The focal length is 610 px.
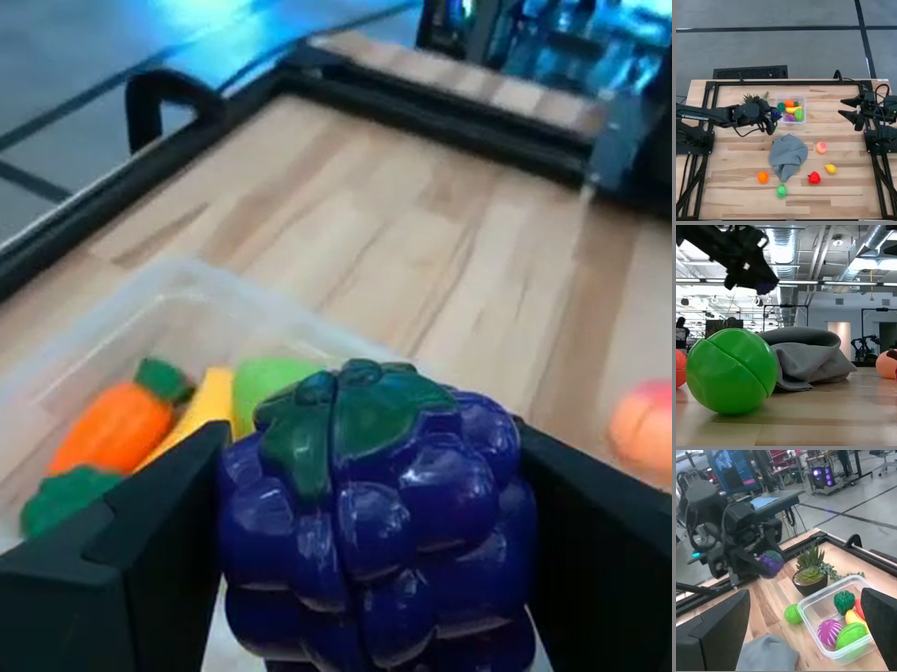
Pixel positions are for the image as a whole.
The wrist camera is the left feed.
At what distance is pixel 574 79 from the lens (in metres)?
2.365

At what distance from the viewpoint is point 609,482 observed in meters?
0.080

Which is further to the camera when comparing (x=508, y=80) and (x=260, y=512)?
(x=508, y=80)

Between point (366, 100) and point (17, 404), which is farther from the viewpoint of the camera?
point (366, 100)

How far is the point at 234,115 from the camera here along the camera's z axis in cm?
54.9

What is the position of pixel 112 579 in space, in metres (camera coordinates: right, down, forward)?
(-0.021, 0.023, 0.056)

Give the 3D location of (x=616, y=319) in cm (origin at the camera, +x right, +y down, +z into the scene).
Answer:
(19.7, -1.1, 43.6)

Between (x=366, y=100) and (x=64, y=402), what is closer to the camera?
(x=64, y=402)

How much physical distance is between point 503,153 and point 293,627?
1.801ft

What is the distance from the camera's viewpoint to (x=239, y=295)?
1.327 feet

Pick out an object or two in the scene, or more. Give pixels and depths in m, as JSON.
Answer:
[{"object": "carrot", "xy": [120, 424], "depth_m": 0.282}]

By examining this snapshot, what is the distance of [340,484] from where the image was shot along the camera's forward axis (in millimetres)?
71

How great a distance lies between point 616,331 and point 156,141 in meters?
0.389

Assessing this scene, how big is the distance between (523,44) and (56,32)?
1.980 m

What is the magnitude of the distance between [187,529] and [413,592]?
0.029 metres

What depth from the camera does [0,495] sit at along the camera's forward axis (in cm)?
28.9

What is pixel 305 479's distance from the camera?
7.2 centimetres

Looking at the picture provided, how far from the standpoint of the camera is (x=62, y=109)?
213.2 centimetres
